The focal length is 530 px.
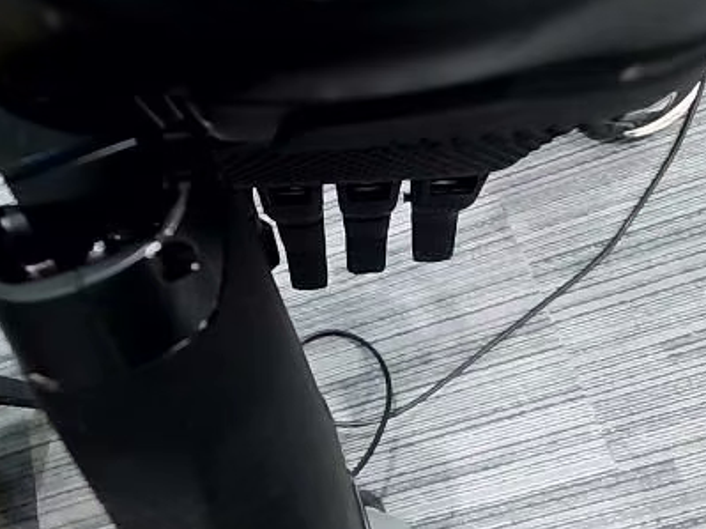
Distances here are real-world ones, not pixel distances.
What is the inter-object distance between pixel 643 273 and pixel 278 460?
2.019ft

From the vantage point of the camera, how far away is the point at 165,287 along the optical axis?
58mm

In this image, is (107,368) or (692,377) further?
(692,377)

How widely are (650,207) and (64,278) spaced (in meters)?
0.67

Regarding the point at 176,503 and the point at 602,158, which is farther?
the point at 602,158

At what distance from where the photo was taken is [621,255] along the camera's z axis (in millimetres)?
609

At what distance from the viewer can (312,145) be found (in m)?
0.07

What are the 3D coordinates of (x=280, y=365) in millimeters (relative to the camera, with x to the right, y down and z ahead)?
(-10, 14, 73)

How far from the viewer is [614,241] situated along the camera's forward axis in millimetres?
609

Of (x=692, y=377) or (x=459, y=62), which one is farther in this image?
(x=692, y=377)

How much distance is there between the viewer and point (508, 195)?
0.65 metres

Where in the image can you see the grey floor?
(659, 314)

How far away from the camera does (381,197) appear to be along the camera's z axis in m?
0.12

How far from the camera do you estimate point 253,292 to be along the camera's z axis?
0.232ft

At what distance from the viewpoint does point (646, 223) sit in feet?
2.02

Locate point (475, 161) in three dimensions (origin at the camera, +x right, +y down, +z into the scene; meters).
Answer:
(0.016, -0.013, 0.074)

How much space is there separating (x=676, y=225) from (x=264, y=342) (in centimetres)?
64.8

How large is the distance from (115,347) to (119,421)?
1.1cm
